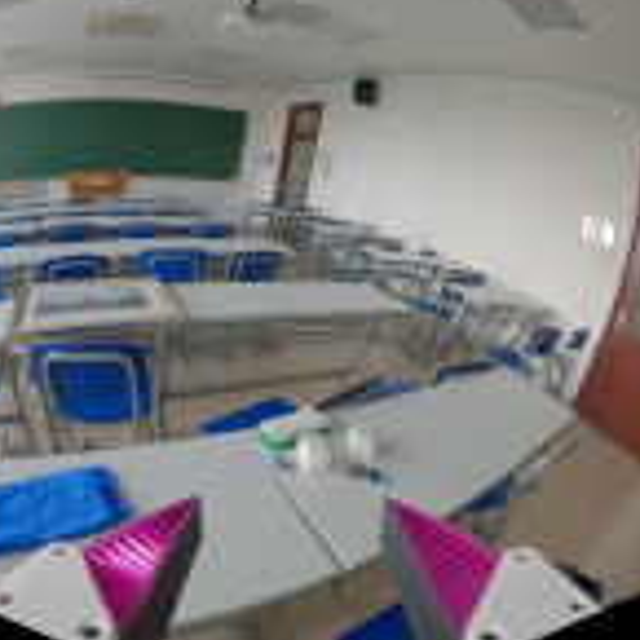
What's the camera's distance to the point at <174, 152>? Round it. About 21 ft
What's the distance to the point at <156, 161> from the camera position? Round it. About 20 ft
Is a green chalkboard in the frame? Yes
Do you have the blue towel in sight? Yes
